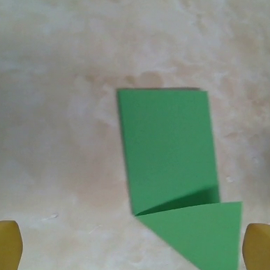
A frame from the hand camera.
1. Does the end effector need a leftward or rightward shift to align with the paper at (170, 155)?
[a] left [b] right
b
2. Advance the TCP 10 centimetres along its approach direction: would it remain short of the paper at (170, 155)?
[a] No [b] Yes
b
